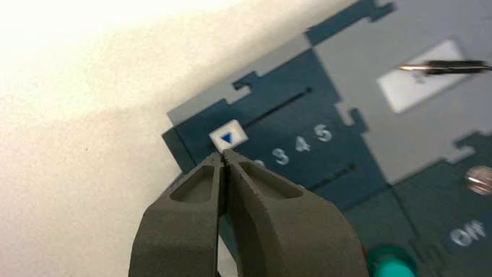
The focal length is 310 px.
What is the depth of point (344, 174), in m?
0.197
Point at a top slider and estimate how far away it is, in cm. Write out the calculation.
Position in the image: (219, 139)
Edges: (214, 144), (242, 128)
Size in pixels = √((242 − 214)² + (144 − 128)²) = 32 px
True size ≈ 2.0 cm
Depth = focal length × true size ÷ size in pixels = 310 × 2.0 ÷ 32 = 19.4 cm
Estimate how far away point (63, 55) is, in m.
0.290
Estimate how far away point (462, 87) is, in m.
0.189
